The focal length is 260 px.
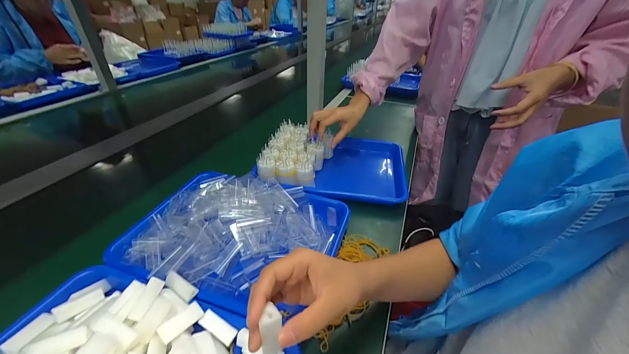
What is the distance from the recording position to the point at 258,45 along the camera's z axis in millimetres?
1926

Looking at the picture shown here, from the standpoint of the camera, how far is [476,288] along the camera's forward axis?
262 mm

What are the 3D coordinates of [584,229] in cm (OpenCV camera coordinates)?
(17.8, 3.4, 17.4)

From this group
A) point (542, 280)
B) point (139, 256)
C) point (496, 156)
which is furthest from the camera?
point (496, 156)

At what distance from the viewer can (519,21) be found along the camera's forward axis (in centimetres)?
53.6

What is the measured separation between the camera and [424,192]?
819 millimetres

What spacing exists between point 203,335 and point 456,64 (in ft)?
2.405

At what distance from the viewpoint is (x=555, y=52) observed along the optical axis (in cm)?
53.8

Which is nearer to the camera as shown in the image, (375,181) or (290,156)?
(290,156)

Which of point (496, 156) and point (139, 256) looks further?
point (496, 156)

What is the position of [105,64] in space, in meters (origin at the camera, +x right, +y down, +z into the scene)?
(-0.825, -0.444, 1.045)

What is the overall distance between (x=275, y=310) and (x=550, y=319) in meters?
0.209

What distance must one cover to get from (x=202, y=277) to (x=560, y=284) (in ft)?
1.286

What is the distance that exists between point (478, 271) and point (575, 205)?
0.114m

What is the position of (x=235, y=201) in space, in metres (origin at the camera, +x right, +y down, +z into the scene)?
(-0.136, 0.043, 0.458)

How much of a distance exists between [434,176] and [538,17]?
0.404 metres

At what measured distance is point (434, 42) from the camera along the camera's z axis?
66.2cm

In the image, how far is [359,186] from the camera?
0.706 m

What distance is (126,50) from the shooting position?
162.1 centimetres

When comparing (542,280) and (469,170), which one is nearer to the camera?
(542,280)

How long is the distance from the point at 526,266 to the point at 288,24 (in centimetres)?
272.4

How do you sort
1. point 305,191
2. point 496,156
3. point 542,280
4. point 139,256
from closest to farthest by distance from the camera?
1. point 542,280
2. point 139,256
3. point 305,191
4. point 496,156

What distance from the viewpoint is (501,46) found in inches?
22.07
